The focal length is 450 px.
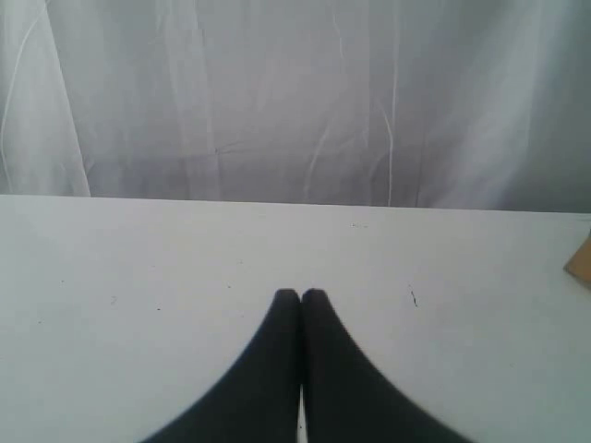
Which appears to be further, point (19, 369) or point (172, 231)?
point (172, 231)

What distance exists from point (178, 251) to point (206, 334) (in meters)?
0.18

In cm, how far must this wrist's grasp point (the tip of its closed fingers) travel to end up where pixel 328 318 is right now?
2.3

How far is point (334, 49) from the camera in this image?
73.1 cm

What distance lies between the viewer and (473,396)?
36.4 cm

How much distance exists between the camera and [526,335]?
43.7 cm

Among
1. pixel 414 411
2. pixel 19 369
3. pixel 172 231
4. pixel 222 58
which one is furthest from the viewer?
pixel 222 58

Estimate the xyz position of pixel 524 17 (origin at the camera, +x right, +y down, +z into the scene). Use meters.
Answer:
(0.341, -0.274, 0.685)

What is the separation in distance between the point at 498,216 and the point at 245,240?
1.313 feet

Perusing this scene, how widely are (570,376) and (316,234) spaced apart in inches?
13.57

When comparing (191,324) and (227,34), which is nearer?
(191,324)

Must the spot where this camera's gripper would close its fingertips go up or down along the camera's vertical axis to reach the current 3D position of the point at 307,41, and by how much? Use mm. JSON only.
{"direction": "up", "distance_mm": 286}

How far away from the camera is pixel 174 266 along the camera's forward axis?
0.56 m

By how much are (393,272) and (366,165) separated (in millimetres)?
298

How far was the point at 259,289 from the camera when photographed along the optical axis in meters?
0.51

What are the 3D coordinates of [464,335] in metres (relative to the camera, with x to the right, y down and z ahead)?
(0.162, 0.128, 0.436)

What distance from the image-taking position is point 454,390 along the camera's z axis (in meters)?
0.37

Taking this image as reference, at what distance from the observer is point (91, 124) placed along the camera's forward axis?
32.48 inches

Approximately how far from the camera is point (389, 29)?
712 mm

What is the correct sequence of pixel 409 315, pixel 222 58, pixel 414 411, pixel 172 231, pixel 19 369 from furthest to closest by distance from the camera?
pixel 222 58, pixel 172 231, pixel 409 315, pixel 19 369, pixel 414 411

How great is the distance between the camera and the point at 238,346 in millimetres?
419

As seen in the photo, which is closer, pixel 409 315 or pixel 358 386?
pixel 358 386

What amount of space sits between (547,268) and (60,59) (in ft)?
2.66

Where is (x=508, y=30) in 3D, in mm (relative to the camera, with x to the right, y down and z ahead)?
(323, -257, 695)

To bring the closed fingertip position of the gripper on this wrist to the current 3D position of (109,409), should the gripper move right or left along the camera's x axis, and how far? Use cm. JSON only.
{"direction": "left", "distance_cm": 14.4}

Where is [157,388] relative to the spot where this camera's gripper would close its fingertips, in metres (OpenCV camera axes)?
(-0.113, 0.120, 0.252)

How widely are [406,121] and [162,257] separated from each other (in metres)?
0.45
